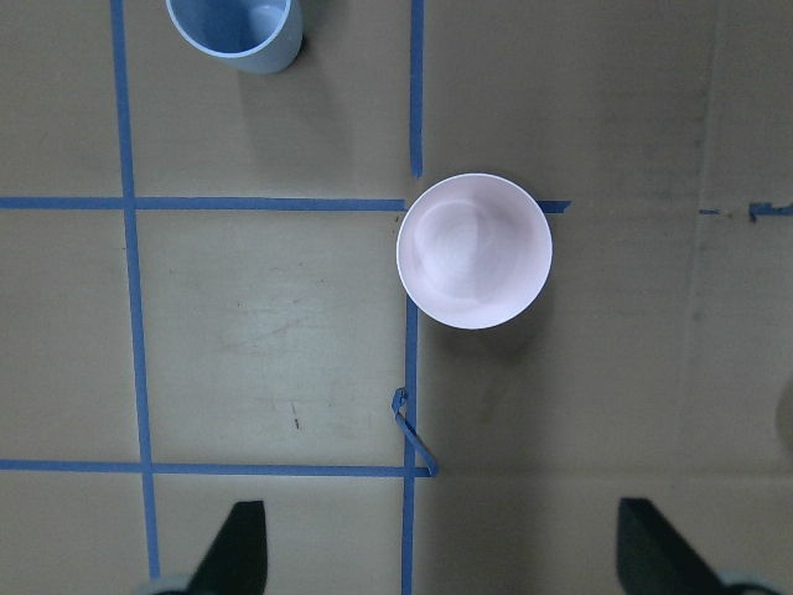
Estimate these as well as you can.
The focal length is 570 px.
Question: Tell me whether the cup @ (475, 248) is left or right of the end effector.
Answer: Right.

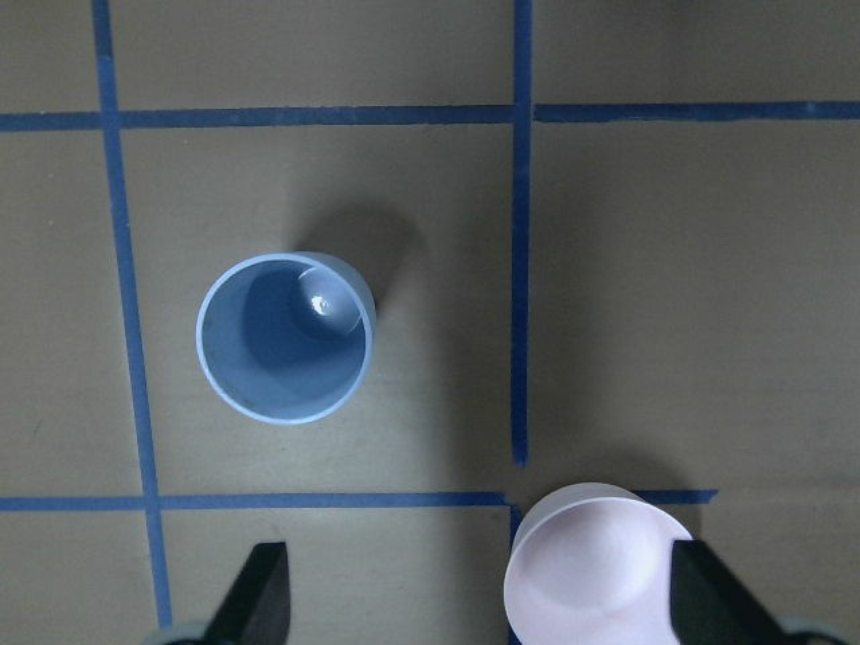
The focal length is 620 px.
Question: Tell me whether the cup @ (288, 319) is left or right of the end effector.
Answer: Left.

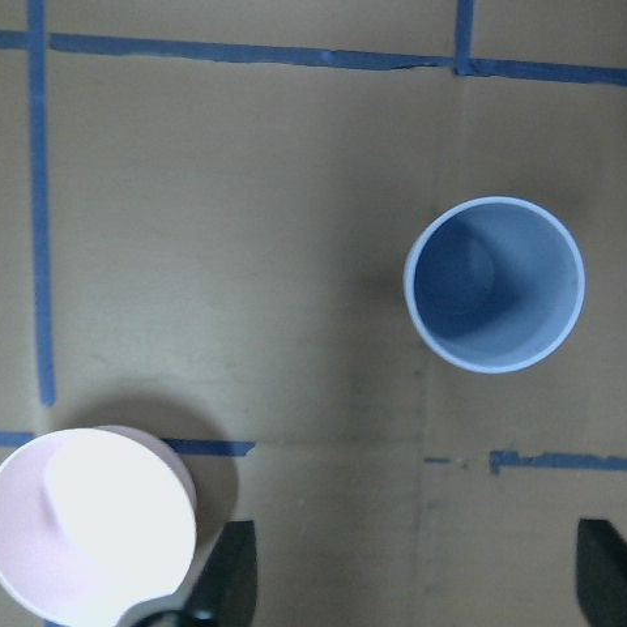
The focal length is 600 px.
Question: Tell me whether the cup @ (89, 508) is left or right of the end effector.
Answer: Left.

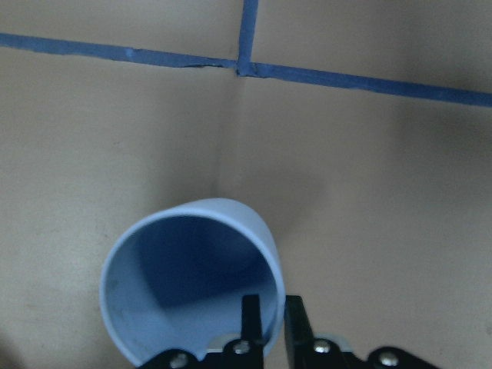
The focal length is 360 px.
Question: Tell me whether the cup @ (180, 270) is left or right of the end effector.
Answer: Left.

